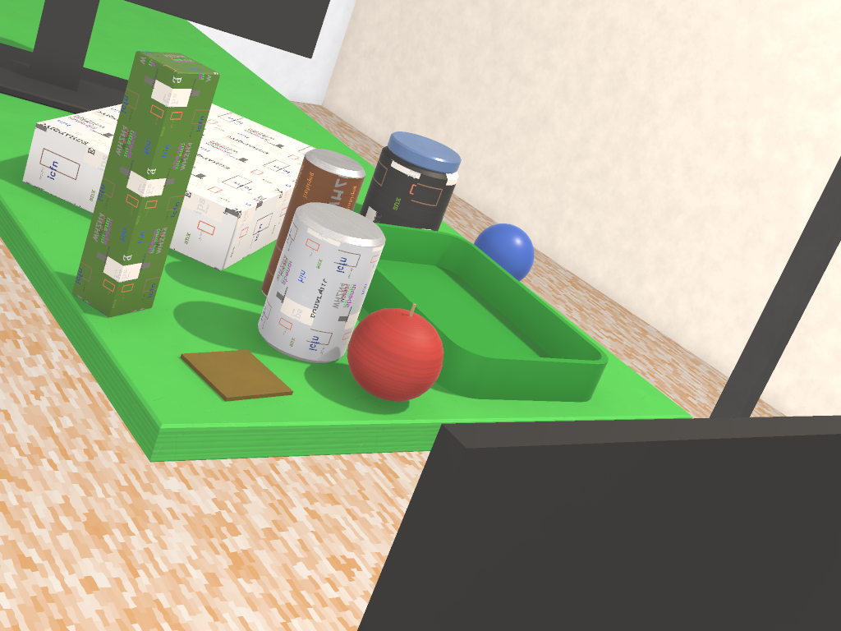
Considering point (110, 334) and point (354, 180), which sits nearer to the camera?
point (110, 334)

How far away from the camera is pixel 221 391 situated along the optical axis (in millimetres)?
836

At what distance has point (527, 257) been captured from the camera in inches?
48.73

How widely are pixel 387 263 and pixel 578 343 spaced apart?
0.22 meters

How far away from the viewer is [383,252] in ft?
3.95

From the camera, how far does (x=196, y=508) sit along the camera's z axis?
2.19 metres

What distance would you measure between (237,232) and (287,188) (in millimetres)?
105

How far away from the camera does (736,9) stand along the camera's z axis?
3.90 meters

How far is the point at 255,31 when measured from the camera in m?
1.37

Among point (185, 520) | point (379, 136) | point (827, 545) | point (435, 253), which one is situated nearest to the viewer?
point (827, 545)

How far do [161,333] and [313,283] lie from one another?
0.12 meters

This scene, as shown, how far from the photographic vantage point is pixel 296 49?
4.563 ft

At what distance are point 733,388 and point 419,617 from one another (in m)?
1.94

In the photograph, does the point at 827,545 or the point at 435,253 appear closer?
the point at 827,545

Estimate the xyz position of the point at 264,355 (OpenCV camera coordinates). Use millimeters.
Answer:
(-121, 31, 920)

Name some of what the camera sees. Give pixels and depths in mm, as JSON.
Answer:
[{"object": "ball", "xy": [507, 248], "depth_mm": 1227}, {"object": "jar", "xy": [411, 182], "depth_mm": 1255}]

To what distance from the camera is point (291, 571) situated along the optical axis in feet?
6.94

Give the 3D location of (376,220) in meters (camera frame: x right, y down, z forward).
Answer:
(-0.047, -0.102, 1.280)
